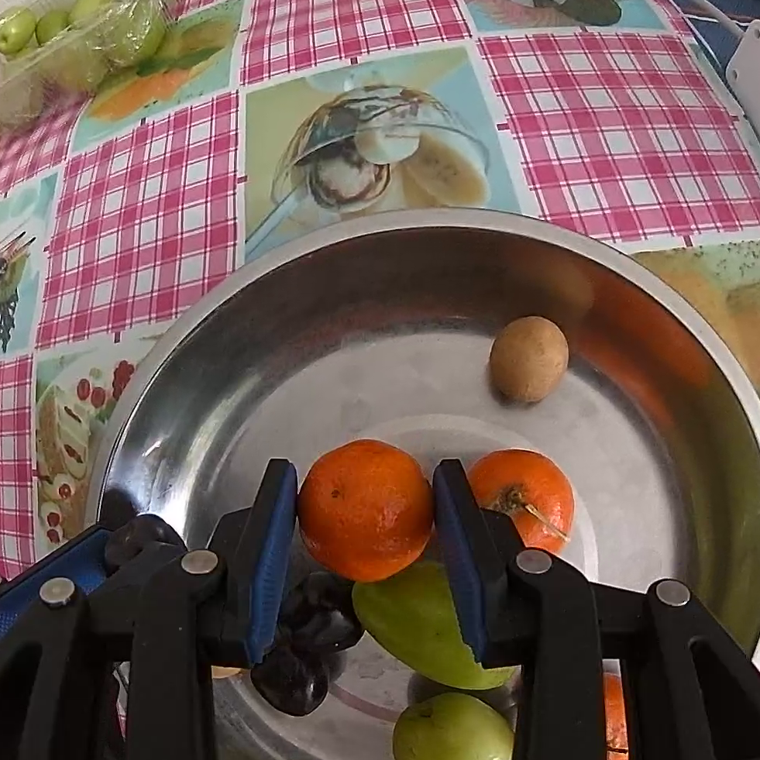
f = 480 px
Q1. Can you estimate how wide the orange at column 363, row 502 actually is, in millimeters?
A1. 34

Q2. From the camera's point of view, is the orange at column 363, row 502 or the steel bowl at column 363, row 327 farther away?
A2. steel bowl

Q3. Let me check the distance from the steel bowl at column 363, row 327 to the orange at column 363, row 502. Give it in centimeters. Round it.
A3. 7

